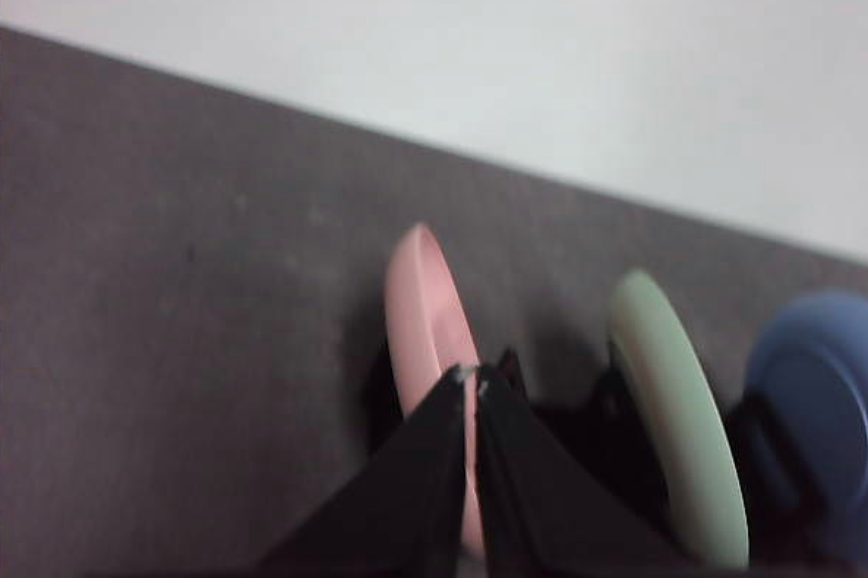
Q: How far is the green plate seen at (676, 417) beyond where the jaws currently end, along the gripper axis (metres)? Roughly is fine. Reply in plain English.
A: The green plate seen at (676, 417) lies ahead of the gripper tips, along the gripper axis, by 0.20 metres.
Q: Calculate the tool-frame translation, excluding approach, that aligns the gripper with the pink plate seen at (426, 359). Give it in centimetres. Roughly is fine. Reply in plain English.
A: To line the gripper up with the pink plate seen at (426, 359) in its own frame, it should move 2 centimetres to the left and 9 centimetres down.
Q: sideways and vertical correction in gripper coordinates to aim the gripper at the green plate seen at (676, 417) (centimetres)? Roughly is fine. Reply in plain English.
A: The alignment correction needed for the green plate seen at (676, 417) in the end effector's frame is 11 centimetres to the right and 15 centimetres down.
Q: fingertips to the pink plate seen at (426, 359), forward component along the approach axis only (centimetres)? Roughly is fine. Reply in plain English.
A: The along-axis distance from the fingertips to the pink plate seen at (426, 359) works out to 16 centimetres.
